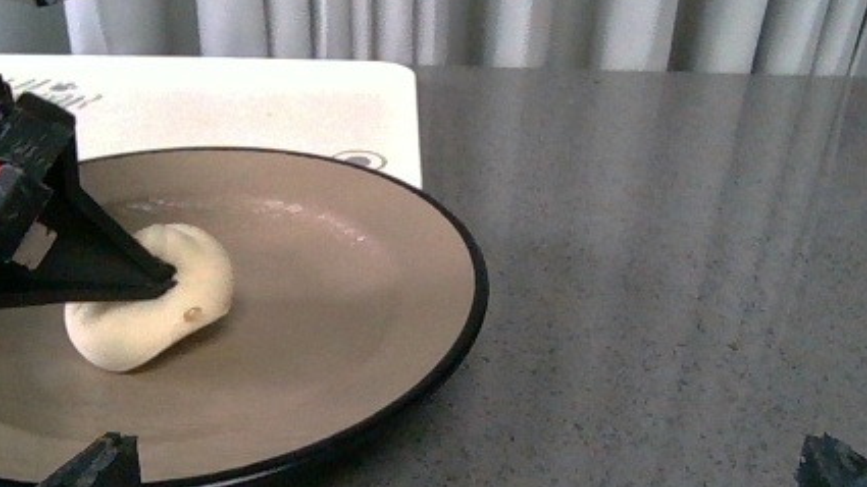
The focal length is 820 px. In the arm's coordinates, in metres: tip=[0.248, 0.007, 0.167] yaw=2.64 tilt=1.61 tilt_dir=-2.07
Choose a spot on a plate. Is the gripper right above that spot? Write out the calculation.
Plate: at (360, 278)
Where the gripper would land: below the picture
Offset right in the picture ≈ -0.022 m
Offset up in the picture ≈ 0.213 m
Picture right, in the arm's axes = (cos(yaw), sin(yaw)) = (cos(2.64), sin(2.64)) = (-0.877, 0.481)
Picture up, in the arm's axes = (-sin(yaw), cos(yaw)) = (-0.481, -0.877)
Move = offset right × picture right + offset up × picture up = -0.022 × (-0.877, 0.481) + 0.213 × (-0.481, -0.877) = (-0.083, -0.197) m
Target = tip + move = (0.248, 0.007) + (-0.083, -0.197) = (0.165, -0.190) m
Distance to move = √((-0.083)² + (-0.197)²) = 0.214 m
Lined up (within 0.02 m)? 0.214 ≥ 0.02, so no
